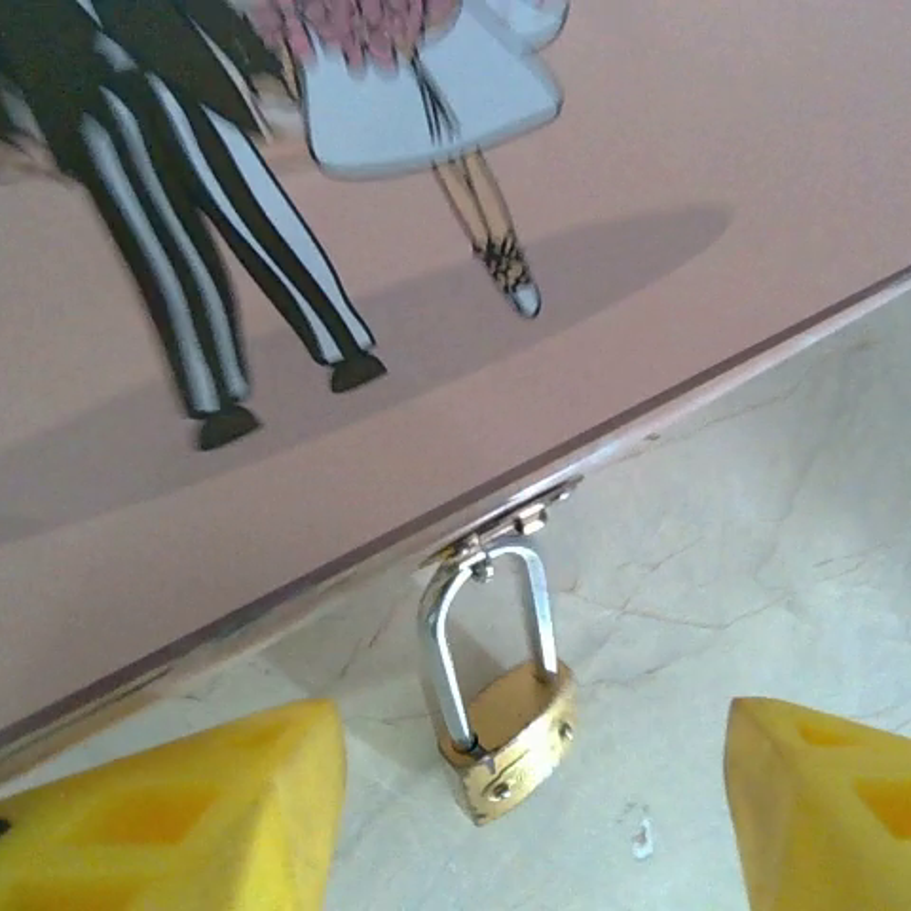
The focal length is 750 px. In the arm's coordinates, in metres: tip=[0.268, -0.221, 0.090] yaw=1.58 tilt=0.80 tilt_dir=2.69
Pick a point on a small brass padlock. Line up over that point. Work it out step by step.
Small brass padlock: at (507, 737)
Going straight down, the gripper lands at: (387, 702)
Error right in the picture ~ 0.021 m
Error up in the picture ~ -0.007 m
Picture right, in the arm's axes = (cos(yaw), sin(yaw)) = (cos(1.58), sin(1.58)) = (-0.009, 1.000)
Picture up, in the arm's axes = (-sin(yaw), cos(yaw)) = (-1.000, -0.009)
Move = error right * picture right + error up * picture up = 0.021 * (-0.009, 1.000) + (-0.007) * (-1.000, -0.009) = (0.007, 0.021) m
New position = tip + move = (0.268, -0.221) + (0.007, 0.021) = (0.275, -0.200) m
Length of the move = sqrt(0.007**2 + 0.021**2) = 0.022 m
Lined up before the move (within 0.02 m)? 0.022 >= 0.02, so no
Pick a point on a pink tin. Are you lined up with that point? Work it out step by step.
Pink tin: at (653, 169)
Going straight down, the gripper lands at: (387, 702)
Error right in the picture ~ 0.013 m
Error up in the picture ~ 0.076 m
Picture right, in the arm's axes = (cos(yaw), sin(yaw)) = (cos(1.58), sin(1.58)) = (-0.009, 1.000)
Picture up, in the arm's axes = (-sin(yaw), cos(yaw)) = (-1.000, -0.009)
Move = error right * picture right + error up * picture up = 0.013 * (-0.009, 1.000) + 0.076 * (-1.000, -0.009) = (-0.076, 0.012) m
New position = tip + move = (0.268, -0.221) + (-0.076, 0.012) = (0.192, -0.209) m
Length of the move = sqrt((-0.076)**2 + 0.012**2) = 0.077 m
Lined up (within 0.02 m)? 0.077 >= 0.02, so no
